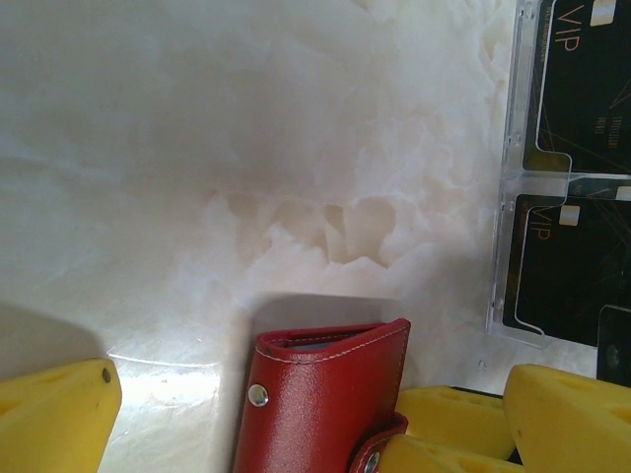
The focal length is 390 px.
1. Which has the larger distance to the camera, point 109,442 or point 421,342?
point 421,342
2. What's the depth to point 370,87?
5.2 inches
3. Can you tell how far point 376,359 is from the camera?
5.6 inches
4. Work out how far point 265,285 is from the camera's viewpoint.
4.8 inches
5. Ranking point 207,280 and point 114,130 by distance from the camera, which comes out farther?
point 207,280
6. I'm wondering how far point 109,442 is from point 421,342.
5.6 inches
